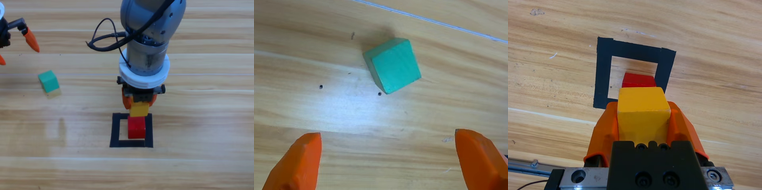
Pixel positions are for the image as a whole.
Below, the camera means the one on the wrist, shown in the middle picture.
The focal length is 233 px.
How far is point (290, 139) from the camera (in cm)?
26.7
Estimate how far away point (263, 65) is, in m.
0.230
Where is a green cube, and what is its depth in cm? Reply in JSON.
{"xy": [392, 64], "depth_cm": 22.0}
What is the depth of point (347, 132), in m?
0.281
